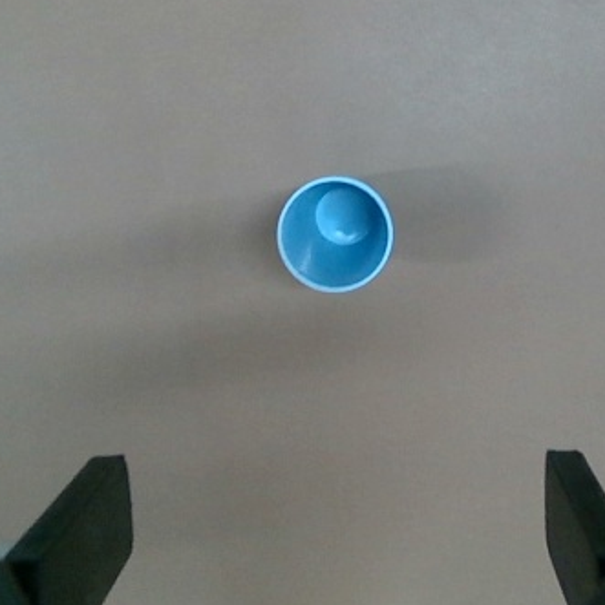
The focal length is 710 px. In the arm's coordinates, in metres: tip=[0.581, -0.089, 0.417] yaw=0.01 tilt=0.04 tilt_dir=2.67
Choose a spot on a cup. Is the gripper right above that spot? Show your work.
Cup: at (337, 222)
Going straight down, the gripper lands at: (382, 245)
Error right in the picture ≈ -0.039 m
Error up in the picture ≈ 0.008 m
Picture right, in the arm's axes = (cos(yaw), sin(yaw)) = (cos(0.01), sin(0.01)) = (1.000, 0.010)
Picture up, in the arm's axes = (-sin(yaw), cos(yaw)) = (-0.010, 1.000)
Move = error right × picture right + error up × picture up = -0.039 × (1.000, 0.010) + 0.008 × (-0.010, 1.000) = (-0.039, 0.008) m
Target = tip + move = (0.581, -0.089) + (-0.039, 0.008) = (0.542, -0.081) m
Distance to move = √((-0.039)² + 0.008²) = 0.040 m
Lined up (within 0.02 m)? 0.040 ≥ 0.02, so no
